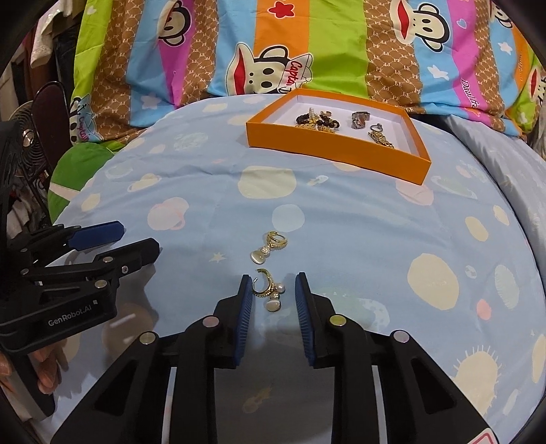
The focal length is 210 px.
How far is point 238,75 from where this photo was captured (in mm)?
411

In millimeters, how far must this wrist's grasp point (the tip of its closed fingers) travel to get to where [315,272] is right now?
27

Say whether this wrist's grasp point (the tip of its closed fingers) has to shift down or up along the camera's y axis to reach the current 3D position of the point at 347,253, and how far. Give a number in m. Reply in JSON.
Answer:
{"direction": "up", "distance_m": 0.021}

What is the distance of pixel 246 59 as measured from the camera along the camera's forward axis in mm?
380

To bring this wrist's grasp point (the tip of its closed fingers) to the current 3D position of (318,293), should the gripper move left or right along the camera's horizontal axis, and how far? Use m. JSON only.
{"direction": "right", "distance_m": 0.026}

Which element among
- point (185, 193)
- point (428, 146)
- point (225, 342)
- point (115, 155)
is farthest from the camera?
point (115, 155)

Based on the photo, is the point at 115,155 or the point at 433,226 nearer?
the point at 433,226

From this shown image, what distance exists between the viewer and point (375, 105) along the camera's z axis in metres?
0.30

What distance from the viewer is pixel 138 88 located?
0.40 metres

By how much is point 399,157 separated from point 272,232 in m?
0.15

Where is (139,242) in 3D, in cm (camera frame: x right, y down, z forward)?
(-9.4, 0.9, 12.6)

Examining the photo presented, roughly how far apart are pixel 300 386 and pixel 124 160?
36.3 centimetres

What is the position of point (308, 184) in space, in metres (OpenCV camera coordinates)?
(0.031, -0.041, 0.186)

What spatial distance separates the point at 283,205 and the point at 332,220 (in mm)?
41

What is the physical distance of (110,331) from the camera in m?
0.10

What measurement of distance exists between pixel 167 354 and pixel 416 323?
0.441 feet

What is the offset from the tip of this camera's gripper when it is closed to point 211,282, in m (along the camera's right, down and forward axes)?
(-0.042, -0.002, 0.001)

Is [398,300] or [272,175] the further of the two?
[272,175]

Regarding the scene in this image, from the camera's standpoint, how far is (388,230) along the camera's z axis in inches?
5.85

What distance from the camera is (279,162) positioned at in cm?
21.3

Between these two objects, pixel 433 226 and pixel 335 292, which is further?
pixel 433 226

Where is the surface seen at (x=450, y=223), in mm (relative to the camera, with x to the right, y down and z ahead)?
(168, -6, 150)

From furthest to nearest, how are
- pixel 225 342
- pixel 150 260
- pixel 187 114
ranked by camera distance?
pixel 187 114 → pixel 150 260 → pixel 225 342

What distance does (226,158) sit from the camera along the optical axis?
22.5 cm

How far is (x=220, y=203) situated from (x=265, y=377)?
0.14 meters

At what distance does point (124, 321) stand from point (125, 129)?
597mm

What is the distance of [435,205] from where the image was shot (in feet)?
0.54
